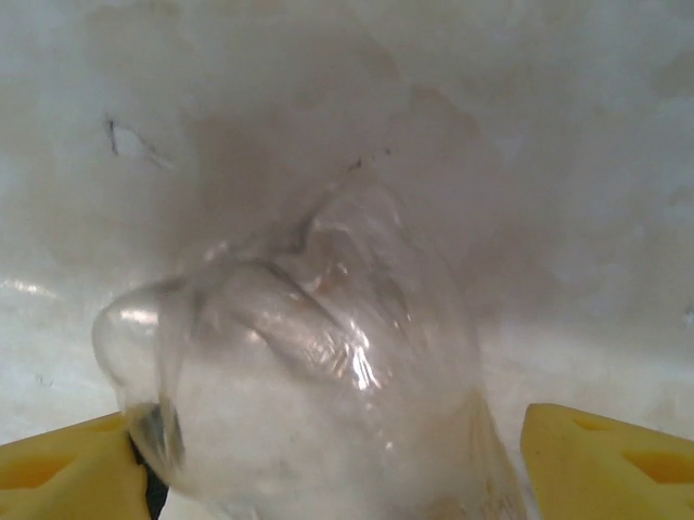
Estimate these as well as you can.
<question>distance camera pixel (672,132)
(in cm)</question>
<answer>10.2 cm</answer>
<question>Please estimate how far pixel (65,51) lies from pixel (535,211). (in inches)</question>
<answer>4.4 in</answer>
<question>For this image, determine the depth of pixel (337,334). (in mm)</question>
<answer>114 mm</answer>
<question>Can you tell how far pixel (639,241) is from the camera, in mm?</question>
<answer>110 mm</answer>
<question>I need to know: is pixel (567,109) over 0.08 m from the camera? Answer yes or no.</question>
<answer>Yes</answer>
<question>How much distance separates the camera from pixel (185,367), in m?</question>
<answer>0.115 m</answer>
